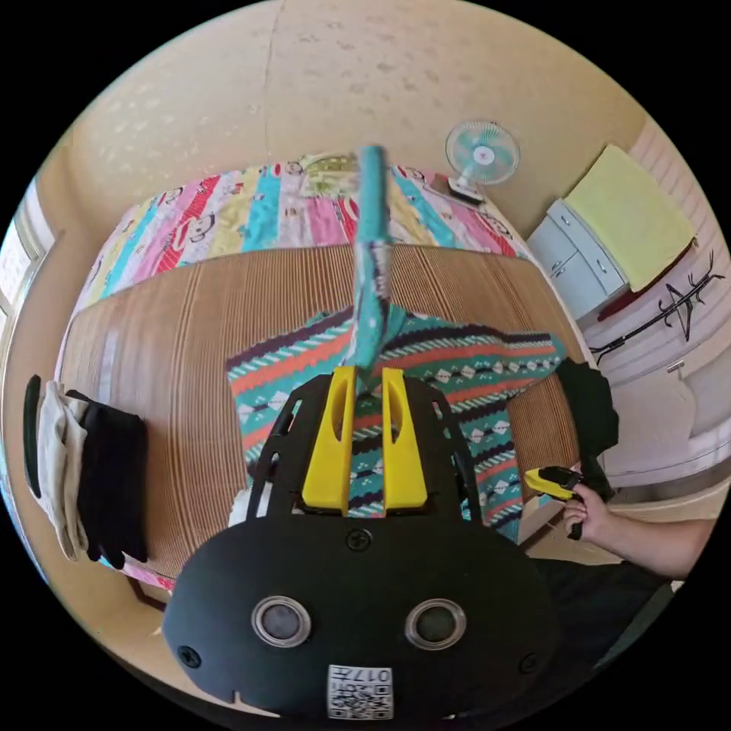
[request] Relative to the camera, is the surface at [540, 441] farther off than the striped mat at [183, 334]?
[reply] Yes
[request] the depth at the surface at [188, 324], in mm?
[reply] 391 mm
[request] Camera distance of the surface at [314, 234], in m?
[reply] 0.571 m
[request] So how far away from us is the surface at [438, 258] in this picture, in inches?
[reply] 24.7 in
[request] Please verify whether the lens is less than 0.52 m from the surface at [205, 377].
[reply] Yes
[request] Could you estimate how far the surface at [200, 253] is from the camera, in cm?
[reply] 46.2 cm
